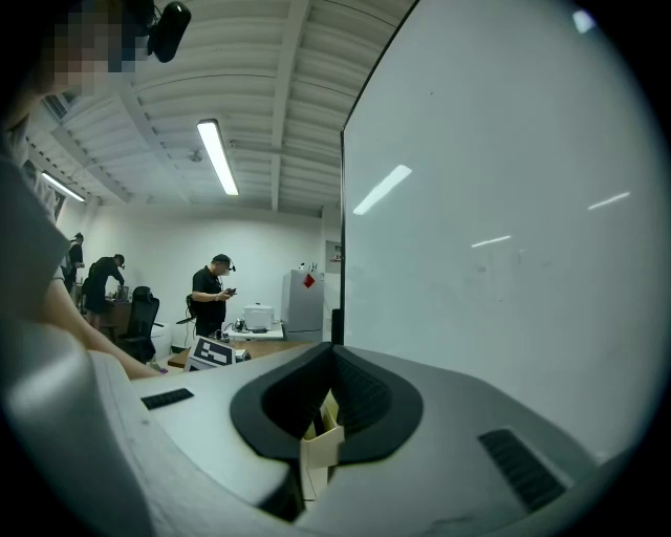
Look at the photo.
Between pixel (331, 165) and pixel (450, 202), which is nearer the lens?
Pixel (450, 202) is nearer.

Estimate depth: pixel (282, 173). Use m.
Close to 2.0 meters.

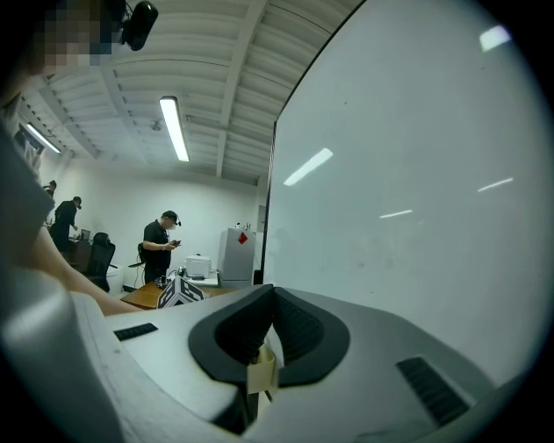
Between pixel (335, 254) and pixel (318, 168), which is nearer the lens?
Pixel (335, 254) is nearer.

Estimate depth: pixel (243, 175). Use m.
Close to 2.8 meters.

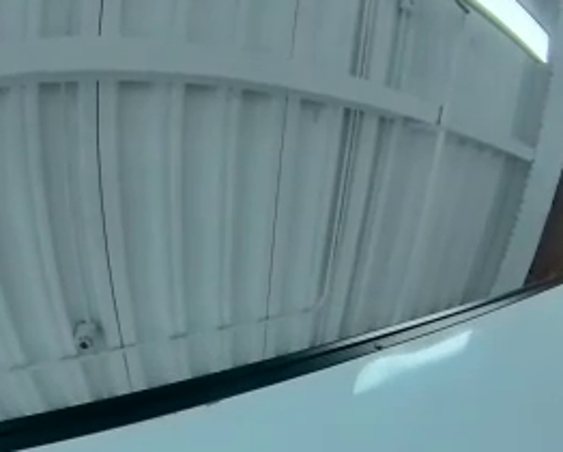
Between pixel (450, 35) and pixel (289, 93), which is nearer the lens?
Pixel (289, 93) is nearer.

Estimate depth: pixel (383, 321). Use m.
Close to 2.0 meters.

